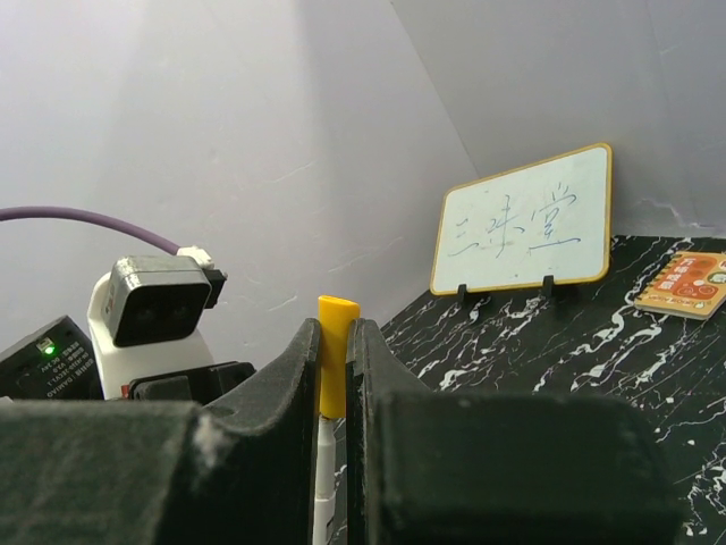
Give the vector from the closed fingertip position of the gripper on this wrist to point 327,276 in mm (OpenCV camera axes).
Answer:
(-59, -17, 674)

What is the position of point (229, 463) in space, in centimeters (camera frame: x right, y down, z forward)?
(-1.3, 1.8, 4.3)

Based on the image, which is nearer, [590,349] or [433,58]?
[590,349]

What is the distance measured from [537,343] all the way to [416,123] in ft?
1.604

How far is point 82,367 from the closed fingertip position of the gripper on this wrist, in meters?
0.184

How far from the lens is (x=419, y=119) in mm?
855

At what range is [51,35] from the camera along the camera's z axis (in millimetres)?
628

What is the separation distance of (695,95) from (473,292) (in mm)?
372

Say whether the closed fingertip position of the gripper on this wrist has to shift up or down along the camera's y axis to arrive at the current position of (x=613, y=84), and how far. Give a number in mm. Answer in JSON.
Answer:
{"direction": "up", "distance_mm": 266}

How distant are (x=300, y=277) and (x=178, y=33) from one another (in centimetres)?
43.4

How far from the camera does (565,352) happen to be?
1.730ft

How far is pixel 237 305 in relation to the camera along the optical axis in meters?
0.770

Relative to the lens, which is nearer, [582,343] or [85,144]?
[582,343]

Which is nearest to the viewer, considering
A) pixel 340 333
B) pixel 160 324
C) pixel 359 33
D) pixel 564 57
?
pixel 340 333

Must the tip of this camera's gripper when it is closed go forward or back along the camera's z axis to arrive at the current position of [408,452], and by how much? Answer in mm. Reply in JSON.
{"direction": "back", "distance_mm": 114}

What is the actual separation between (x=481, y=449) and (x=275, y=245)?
2.527ft

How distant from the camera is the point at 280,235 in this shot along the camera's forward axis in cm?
78.3

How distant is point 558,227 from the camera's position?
638 mm

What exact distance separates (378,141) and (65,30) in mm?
506

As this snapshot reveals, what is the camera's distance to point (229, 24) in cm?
71.3

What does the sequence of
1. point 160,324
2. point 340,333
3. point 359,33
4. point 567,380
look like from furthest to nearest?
point 359,33, point 567,380, point 160,324, point 340,333

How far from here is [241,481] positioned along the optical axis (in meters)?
0.047

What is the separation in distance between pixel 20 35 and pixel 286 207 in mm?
436

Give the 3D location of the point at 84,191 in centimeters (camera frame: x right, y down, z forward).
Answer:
(-42.1, -12.9, 66.6)

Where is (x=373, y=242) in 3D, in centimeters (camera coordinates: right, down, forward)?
(1.9, -6.5, 84.9)

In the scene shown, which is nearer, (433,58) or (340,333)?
(340,333)

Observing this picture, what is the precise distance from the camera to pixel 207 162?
0.726 meters
